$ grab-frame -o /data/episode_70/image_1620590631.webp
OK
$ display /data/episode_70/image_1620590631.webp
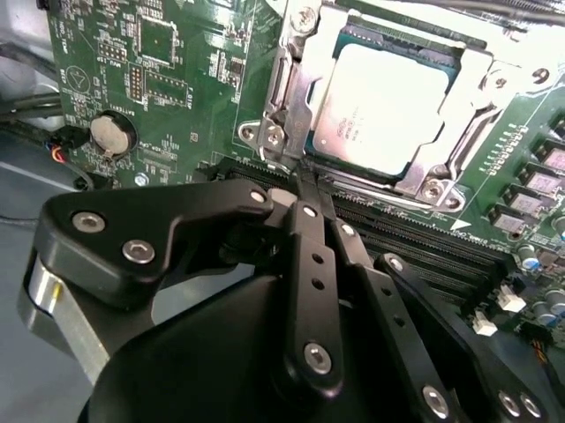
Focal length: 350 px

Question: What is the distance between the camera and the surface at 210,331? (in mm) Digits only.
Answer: 66

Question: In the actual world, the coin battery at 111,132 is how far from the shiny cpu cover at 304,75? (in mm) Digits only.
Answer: 98

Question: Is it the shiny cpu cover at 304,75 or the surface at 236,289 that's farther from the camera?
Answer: shiny cpu cover at 304,75

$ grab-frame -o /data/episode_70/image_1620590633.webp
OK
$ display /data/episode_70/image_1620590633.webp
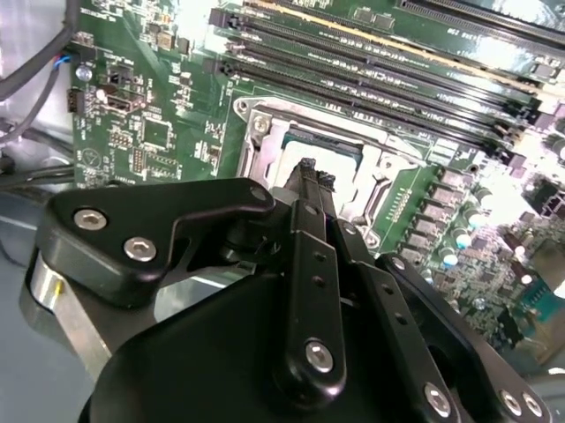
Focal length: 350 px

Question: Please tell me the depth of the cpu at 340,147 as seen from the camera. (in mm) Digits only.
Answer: 184

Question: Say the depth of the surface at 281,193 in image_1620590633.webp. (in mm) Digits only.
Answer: 133

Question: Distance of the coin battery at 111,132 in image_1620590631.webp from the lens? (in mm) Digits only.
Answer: 167

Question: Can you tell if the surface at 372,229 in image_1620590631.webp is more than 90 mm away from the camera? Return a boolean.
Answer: true

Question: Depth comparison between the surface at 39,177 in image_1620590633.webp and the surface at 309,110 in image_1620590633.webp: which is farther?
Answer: surface at 39,177 in image_1620590633.webp

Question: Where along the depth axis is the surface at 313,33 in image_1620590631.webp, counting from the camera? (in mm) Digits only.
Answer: 122

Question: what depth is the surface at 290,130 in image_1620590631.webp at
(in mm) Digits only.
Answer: 143

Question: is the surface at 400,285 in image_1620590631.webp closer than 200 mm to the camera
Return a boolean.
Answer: true

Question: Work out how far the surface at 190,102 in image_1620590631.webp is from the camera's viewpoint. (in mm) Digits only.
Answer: 154

